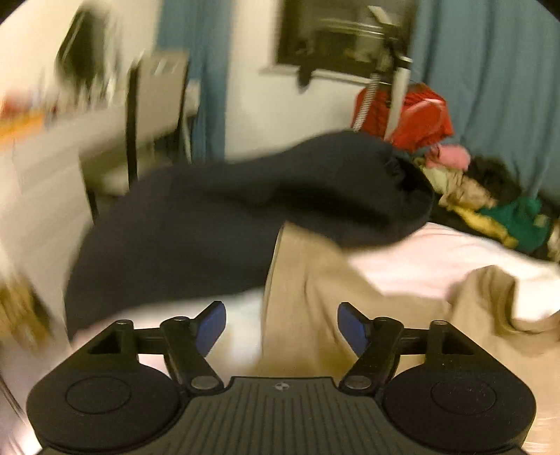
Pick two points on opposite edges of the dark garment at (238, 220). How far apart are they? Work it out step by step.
Real size ≈ 12.1 cm
Endpoints: (224, 163), (256, 286)
Size in the image = √((256 - 224)² + (286 - 163)²) = 127 px
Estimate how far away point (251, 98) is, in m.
1.350
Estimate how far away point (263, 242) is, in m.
0.238
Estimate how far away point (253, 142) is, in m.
1.491
